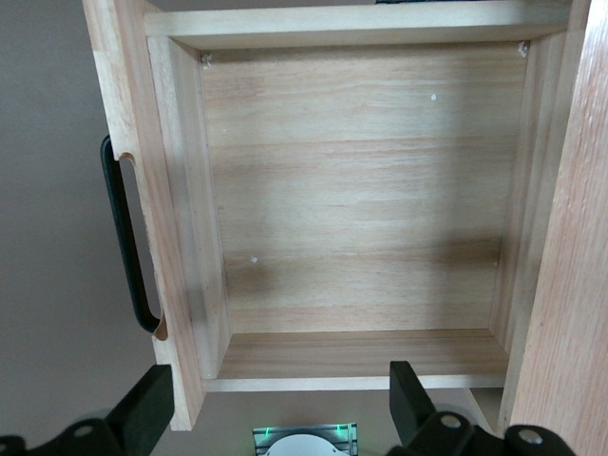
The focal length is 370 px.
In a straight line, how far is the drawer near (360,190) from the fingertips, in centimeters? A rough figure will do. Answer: roughly 19cm
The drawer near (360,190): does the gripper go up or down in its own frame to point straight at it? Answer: up
